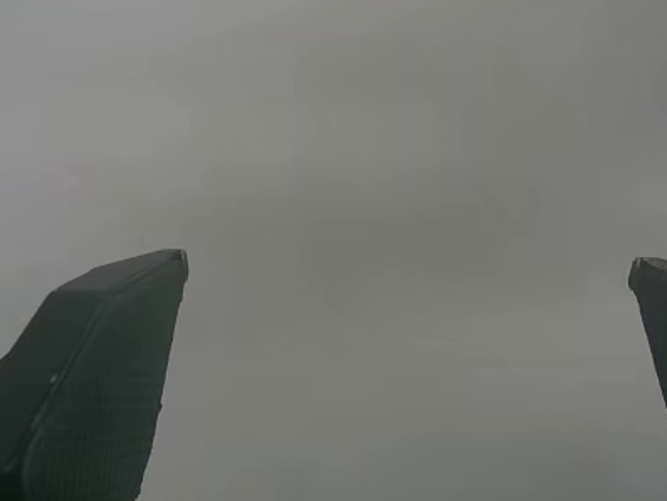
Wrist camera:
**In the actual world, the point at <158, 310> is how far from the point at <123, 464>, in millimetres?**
Somewhere around 21 mm.

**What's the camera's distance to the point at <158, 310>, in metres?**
I'd estimate 0.090 m.

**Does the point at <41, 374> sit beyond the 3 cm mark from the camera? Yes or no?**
yes

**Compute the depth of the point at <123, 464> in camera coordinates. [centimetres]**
Approximately 7.6 cm.

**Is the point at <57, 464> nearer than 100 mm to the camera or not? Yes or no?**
yes

